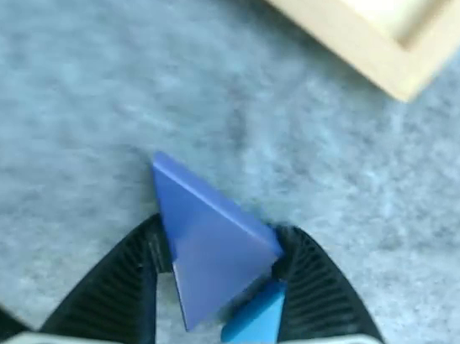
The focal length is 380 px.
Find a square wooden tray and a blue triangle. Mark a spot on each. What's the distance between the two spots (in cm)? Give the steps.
Square wooden tray: at (394, 15), depth ≈ 8.8 cm
Blue triangle: at (223, 249), depth ≈ 10.6 cm
Offset across the image ≈ 7.1 cm
Depth offset = 10.6 − 8.8 = 1.8 cm
Straight-line distance = √(offset across the image² + depth offset²) = √(7.1² + 1.8²) = 7.3 cm
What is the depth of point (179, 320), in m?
0.133
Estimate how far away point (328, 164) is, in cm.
10.7
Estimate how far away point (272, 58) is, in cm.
9.5
